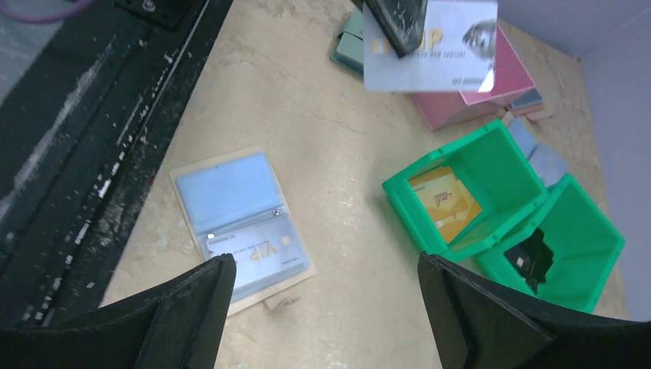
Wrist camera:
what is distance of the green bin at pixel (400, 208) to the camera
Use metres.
approx. 0.393 m
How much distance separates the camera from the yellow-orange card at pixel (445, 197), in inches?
approx. 17.9 in
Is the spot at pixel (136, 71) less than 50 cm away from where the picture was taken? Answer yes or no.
yes
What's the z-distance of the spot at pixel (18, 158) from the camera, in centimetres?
approx. 29.6 cm
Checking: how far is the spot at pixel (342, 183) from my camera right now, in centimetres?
approx. 41.4 cm
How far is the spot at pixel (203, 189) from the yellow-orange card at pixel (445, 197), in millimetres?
approx. 309 mm
